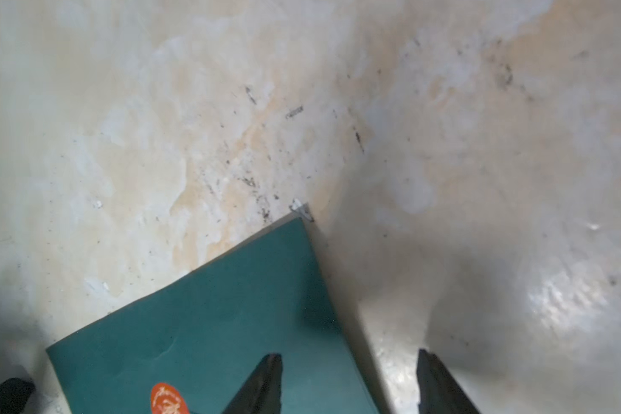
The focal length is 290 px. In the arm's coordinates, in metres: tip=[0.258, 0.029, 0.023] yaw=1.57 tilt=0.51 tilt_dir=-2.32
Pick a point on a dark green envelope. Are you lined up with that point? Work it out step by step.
Dark green envelope: pixel (193, 336)
Where the gripper would land: (356, 345)
Gap right in the image ≈ -0.082 m
Gap up in the image ≈ -0.013 m, ignoring height (the point only appears above the landing spot because of the viewpoint)
Image right, in the arm's axes = (cos(yaw), sin(yaw)) = (cos(1.57), sin(1.57)) = (0.001, 1.000)
Image up, in the arm's axes = (-sin(yaw), cos(yaw)) = (-1.000, 0.001)
Move = gap right × image right + gap up × image up = -0.082 × (0.001, 1.000) + (-0.013) × (-1.000, 0.001) = (0.013, -0.082) m
Goal = tip + move = (0.258, 0.029) + (0.013, -0.082) = (0.271, -0.053) m
Distance to move = √(0.013² + (-0.082)²) = 0.083 m
Lined up (within 0.02 m)? 0.083 ≥ 0.02, so no
